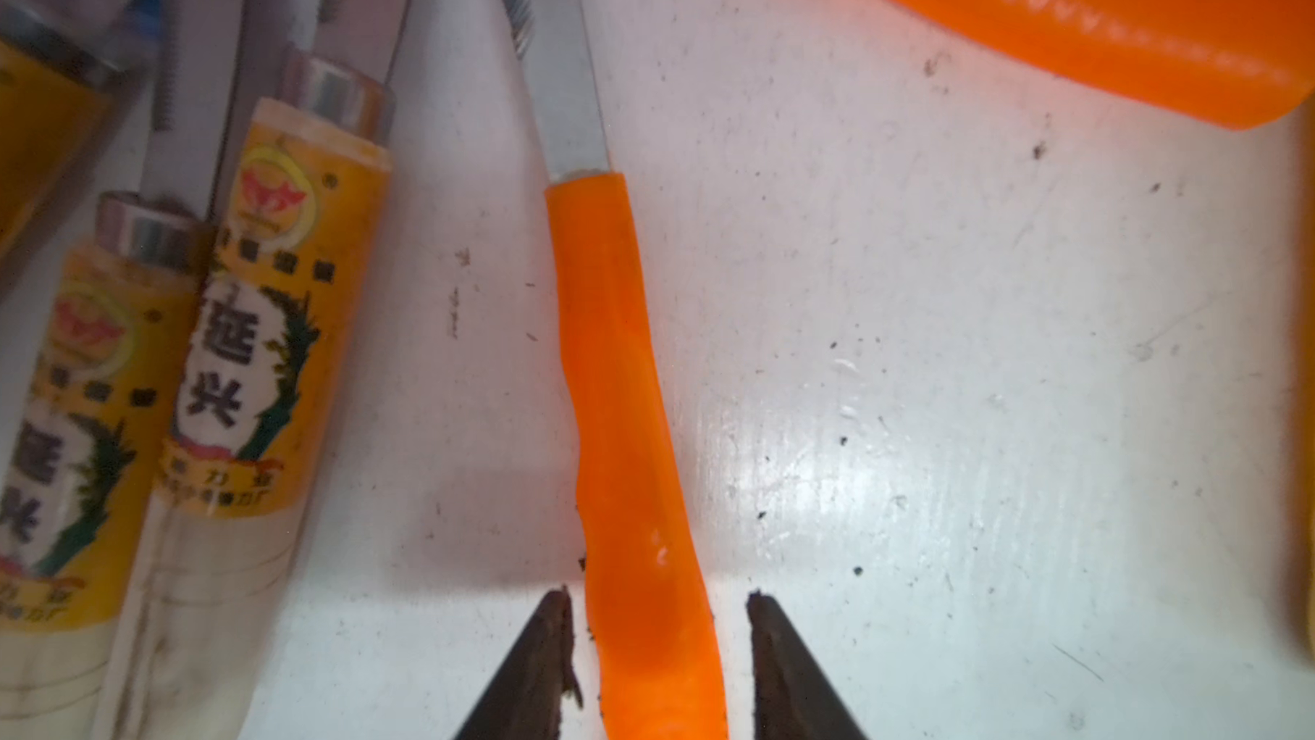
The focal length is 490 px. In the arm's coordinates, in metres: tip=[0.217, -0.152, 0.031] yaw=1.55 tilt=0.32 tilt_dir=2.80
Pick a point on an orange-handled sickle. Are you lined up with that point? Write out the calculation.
Orange-handled sickle: at (1126, 14)
Spot straight below the gripper: (650, 612)
Error right in the image ≈ 0.092 m
Error up in the image ≈ 0.108 m
Image right, in the arm's axes = (cos(yaw), sin(yaw)) = (cos(1.55), sin(1.55)) = (0.021, 1.000)
Image up, in the arm's axes = (-sin(yaw), cos(yaw)) = (-1.000, 0.021)
Move = error right × image right + error up × image up = 0.092 × (0.021, 1.000) + 0.108 × (-1.000, 0.021) = (-0.106, 0.094) m
New position = tip + move = (0.217, -0.152) + (-0.106, 0.094) = (0.111, -0.058) m
Length of the move = √((-0.106)² + 0.094²) = 0.142 m
Lined up (within 0.02 m)? 0.142 ≥ 0.02, so no
